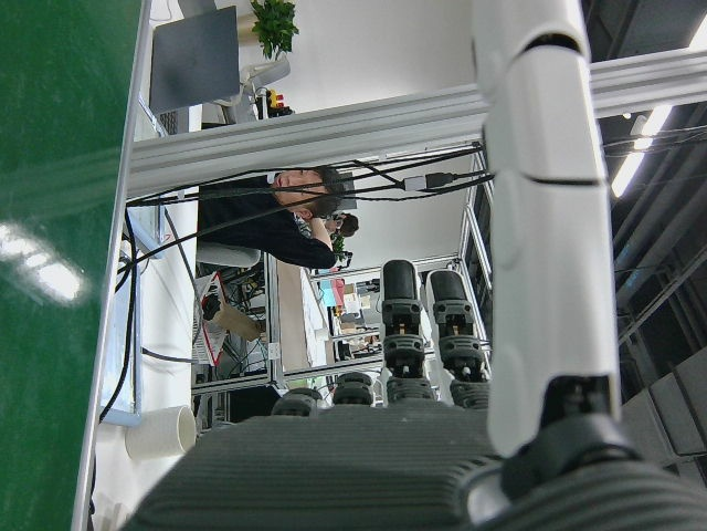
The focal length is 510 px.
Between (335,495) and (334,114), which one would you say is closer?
(335,495)

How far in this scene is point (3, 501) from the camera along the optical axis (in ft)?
0.722

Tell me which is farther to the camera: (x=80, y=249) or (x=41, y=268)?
(x=80, y=249)

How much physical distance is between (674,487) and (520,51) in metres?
0.122

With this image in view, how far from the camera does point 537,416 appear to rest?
0.092 metres

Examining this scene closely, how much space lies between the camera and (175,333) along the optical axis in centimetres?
110.9

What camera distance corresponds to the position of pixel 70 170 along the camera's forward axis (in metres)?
0.320

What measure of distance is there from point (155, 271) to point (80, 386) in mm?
806

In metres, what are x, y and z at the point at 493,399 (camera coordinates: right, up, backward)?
(0.028, -0.026, -0.103)

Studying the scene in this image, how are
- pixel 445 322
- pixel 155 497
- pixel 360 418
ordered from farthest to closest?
pixel 445 322, pixel 360 418, pixel 155 497

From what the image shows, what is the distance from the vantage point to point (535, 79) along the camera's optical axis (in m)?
0.145

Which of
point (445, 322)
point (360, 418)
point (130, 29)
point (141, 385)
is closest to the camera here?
point (360, 418)

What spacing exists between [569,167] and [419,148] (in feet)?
1.544

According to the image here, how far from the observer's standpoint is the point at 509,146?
13.1 centimetres

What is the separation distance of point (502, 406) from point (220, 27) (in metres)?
1.402

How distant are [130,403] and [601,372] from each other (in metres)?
0.882

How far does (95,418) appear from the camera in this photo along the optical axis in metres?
0.300

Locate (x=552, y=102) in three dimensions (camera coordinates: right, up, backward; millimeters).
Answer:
(55, 46, -142)

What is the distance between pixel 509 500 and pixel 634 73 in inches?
24.38

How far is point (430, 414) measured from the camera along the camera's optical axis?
0.128 metres

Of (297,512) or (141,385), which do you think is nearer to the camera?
(297,512)

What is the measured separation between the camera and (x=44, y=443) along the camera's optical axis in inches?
9.93

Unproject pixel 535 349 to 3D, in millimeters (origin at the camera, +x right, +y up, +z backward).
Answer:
(34, -15, -98)
